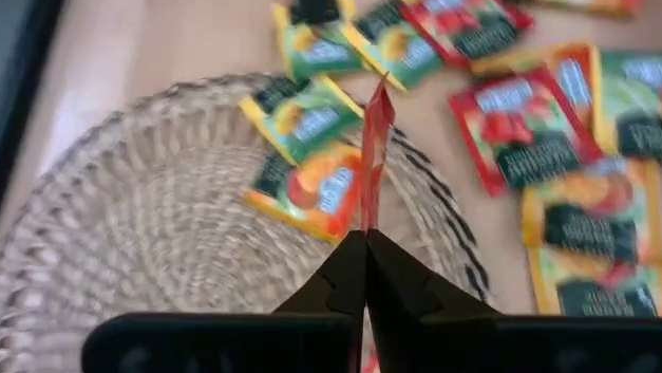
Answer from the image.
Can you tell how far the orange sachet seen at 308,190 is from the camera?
around 23.0 cm
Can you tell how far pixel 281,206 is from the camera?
around 23.2 cm
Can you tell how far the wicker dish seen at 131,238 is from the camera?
around 25.1 cm
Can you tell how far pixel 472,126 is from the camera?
around 21.8 cm
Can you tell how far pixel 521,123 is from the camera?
around 20.7 cm
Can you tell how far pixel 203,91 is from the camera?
around 28.4 cm
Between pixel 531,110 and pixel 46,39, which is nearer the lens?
pixel 531,110
